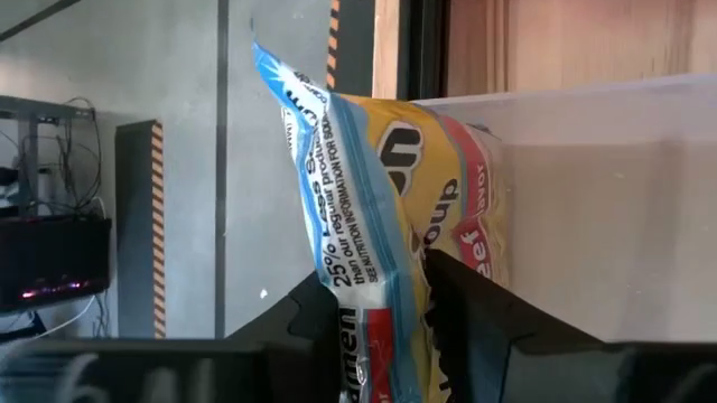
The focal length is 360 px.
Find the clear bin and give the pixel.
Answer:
[606,202]

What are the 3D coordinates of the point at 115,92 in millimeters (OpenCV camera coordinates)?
(-1427, -656, 2093)

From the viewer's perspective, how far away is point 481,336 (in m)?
0.07

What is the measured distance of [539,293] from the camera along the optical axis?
0.17 metres

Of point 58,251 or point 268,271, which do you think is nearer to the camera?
point 268,271

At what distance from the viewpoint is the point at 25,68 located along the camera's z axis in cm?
285.4

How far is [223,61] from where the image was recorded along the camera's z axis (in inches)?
62.16

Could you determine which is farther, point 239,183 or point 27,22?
point 27,22

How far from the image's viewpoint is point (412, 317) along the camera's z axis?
0.08m

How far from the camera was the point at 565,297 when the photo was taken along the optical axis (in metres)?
0.16

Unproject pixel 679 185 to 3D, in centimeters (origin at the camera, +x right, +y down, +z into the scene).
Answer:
(12.2, -0.8, 13.8)

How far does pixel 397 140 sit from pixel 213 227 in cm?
171.2

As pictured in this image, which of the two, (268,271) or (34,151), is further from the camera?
(34,151)

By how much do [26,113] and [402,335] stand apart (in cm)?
303.0

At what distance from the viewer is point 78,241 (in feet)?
6.86

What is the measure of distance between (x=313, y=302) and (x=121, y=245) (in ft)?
8.15

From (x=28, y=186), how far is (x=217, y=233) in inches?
66.45

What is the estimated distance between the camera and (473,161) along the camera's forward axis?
11.3cm
